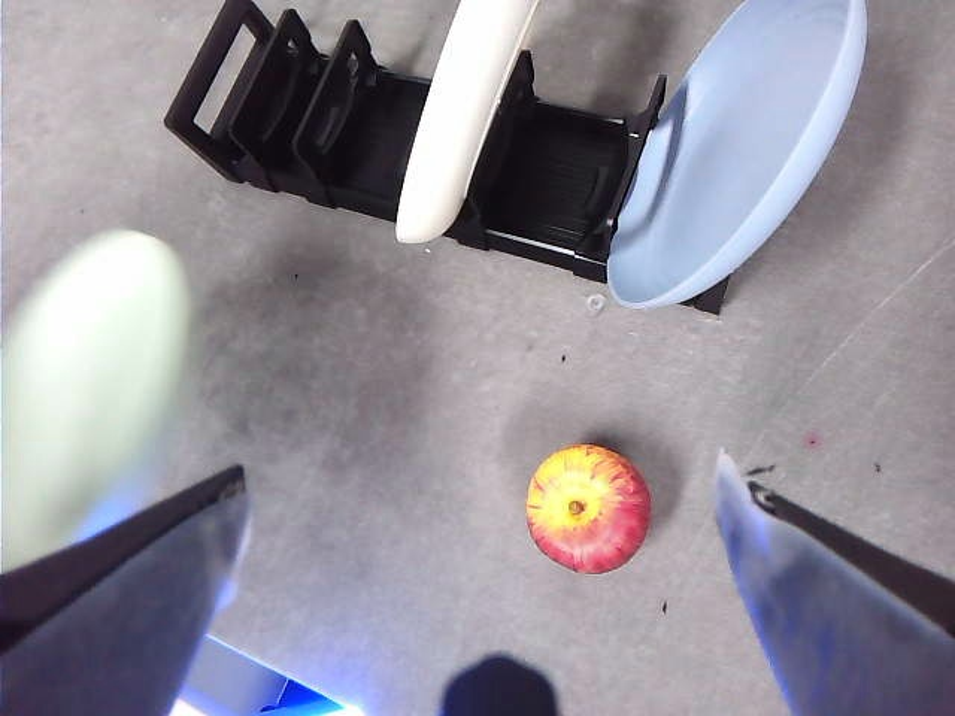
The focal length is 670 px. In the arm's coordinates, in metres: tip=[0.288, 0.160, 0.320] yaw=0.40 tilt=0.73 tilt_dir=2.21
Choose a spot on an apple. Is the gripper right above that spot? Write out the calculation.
Apple: pixel (590, 509)
Going straight down, the gripper lands at: (582, 558)
Offset right in the image ~ 0.008 m
Offset up in the image ~ 0.022 m
Image right, in the arm's axes = (cos(yaw), sin(yaw)) = (cos(0.40), sin(0.40)) = (0.921, 0.389)
Image up, in the arm's axes = (-sin(yaw), cos(yaw)) = (-0.389, 0.921)
Move = offset right * image right + offset up * image up = 0.008 * (0.921, 0.389) + 0.022 * (-0.389, 0.921) = (-0.001, 0.023) m
New position = tip + move = (0.288, 0.160) + (-0.001, 0.023) = (0.287, 0.183) m
Distance to move = sqrt((-0.001)**2 + 0.023**2) = 0.023 m
Lined up (within 0.02 m)? 0.023 >= 0.02, so no
